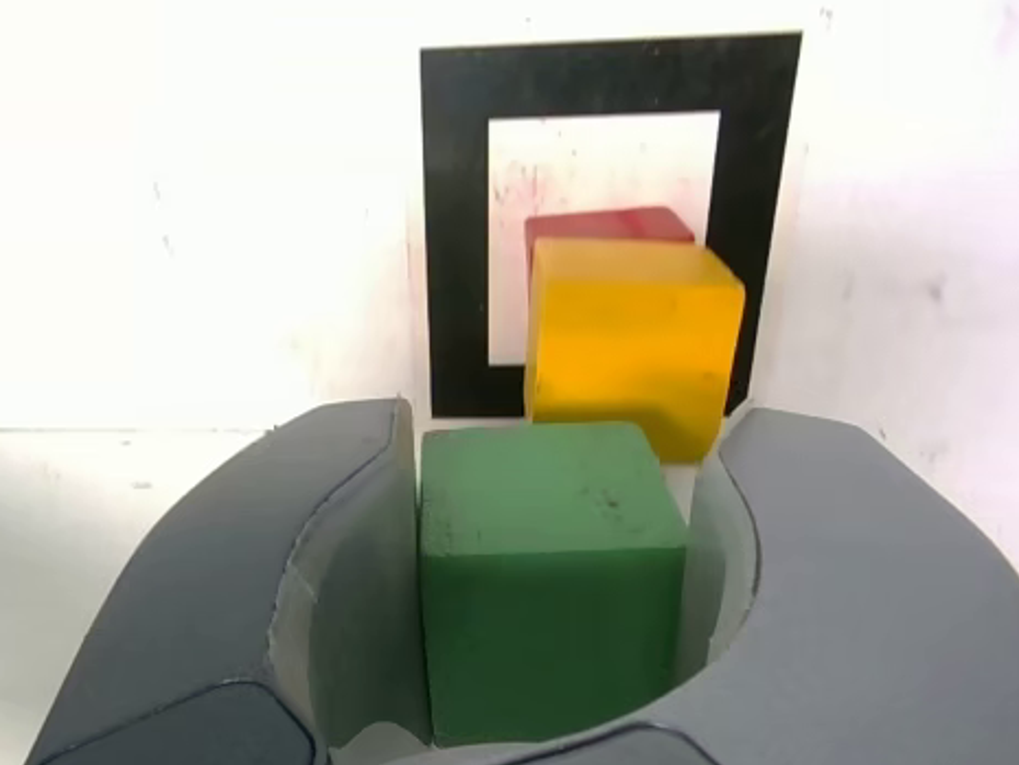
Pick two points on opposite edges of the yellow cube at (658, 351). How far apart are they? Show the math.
True span ≈ 3.9 cm
Edges: (529, 341), (732, 357)
Span in the image = √((732 − 529)² + (357 − 341)²) = 204 px
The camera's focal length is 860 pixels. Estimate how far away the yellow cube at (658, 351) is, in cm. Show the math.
Depth = focal length × true span / span in the image = 860 × 3.9 / 204 = 16.4 cm
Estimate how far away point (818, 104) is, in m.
0.223
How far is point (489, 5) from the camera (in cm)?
21.9
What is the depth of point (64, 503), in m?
0.302
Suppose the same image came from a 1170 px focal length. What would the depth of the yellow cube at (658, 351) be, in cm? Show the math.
Depth = focal length × true span / span in the image = 1170 × 3.9 / 204 = 22.4 cm
